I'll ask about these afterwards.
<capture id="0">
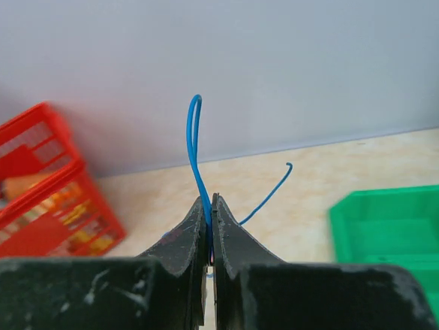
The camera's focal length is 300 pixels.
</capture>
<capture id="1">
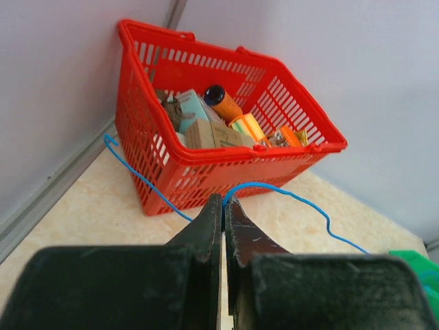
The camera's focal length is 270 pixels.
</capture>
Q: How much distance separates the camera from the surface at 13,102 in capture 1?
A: Maybe 12 inches.
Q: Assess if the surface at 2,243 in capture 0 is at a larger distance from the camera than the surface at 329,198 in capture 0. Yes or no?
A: No
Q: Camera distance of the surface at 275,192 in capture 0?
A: 24 inches from the camera.
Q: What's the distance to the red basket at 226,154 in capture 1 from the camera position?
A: Depth: 15 inches.
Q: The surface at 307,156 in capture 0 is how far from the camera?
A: About 26 inches.
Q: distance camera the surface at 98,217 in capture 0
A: Roughly 22 inches.
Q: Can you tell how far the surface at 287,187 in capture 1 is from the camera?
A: 32 inches or so.
